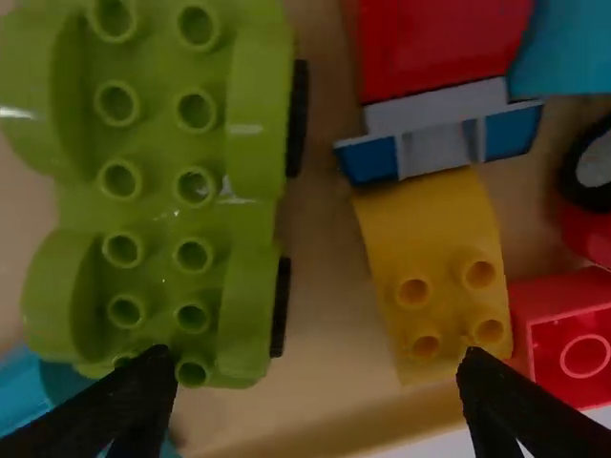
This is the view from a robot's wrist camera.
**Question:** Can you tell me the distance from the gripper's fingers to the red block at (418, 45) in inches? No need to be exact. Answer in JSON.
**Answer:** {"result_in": 3}

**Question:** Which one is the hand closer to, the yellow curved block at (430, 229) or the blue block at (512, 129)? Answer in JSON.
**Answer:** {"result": "yellow curved block"}

